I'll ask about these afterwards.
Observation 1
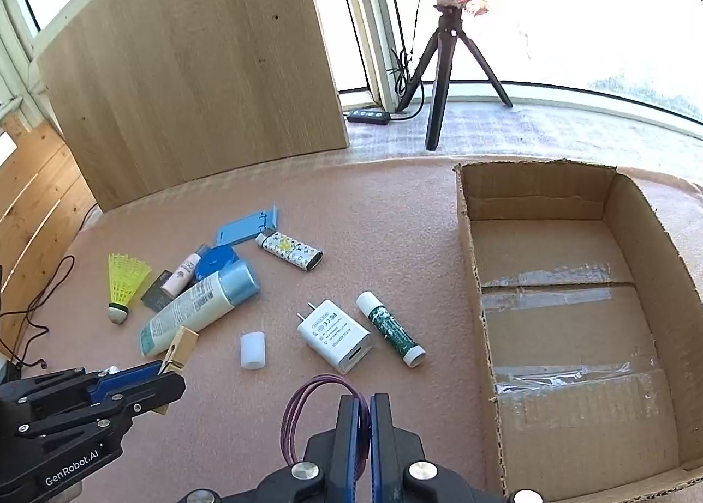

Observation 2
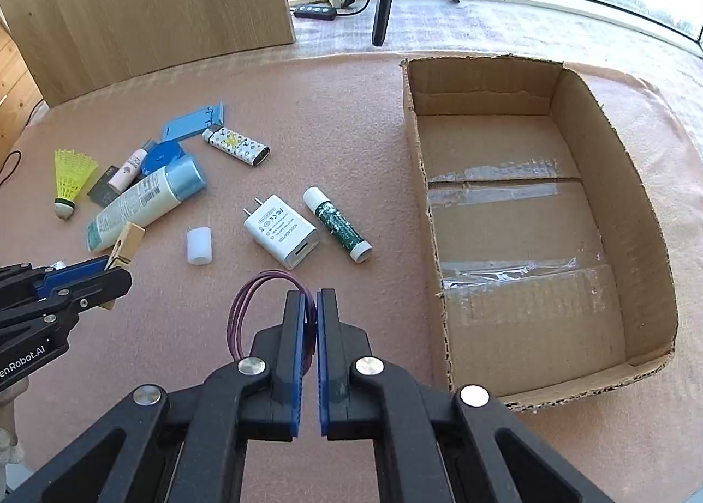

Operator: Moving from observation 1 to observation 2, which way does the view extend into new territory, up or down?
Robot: down
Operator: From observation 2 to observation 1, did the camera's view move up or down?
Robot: up
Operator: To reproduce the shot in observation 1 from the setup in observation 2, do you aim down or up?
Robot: up
